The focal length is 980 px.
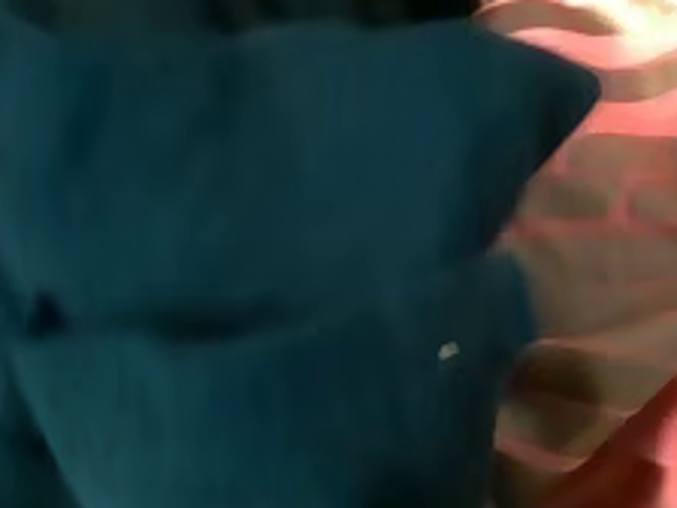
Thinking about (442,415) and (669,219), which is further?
(669,219)

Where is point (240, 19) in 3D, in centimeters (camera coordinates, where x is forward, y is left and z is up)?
(18.1, 1.8, 4.3)

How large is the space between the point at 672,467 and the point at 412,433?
89 millimetres

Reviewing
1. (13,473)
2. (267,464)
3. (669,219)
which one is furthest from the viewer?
(669,219)

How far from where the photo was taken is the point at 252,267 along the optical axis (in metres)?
0.121

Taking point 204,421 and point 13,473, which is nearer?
point 204,421

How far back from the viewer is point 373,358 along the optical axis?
10.9 centimetres

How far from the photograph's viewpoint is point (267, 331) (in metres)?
0.116

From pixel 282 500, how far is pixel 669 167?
0.365 feet

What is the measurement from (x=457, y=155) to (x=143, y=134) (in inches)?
1.59

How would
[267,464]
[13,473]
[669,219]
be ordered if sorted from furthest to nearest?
[669,219]
[13,473]
[267,464]

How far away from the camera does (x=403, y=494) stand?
10.9 centimetres

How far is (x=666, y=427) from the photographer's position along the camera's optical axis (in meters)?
0.177

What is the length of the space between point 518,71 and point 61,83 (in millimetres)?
59

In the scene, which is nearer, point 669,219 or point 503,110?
point 503,110

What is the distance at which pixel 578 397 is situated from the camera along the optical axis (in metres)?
0.176

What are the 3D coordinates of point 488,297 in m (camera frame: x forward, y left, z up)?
(0.112, -0.017, -0.005)

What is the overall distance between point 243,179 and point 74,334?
3.0cm

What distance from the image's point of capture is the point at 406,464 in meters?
0.109

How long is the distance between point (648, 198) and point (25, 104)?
0.113 m

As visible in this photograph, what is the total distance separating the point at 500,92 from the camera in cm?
12.0

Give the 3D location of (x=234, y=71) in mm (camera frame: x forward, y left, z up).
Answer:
(128, 13, 24)

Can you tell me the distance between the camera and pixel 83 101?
129 millimetres
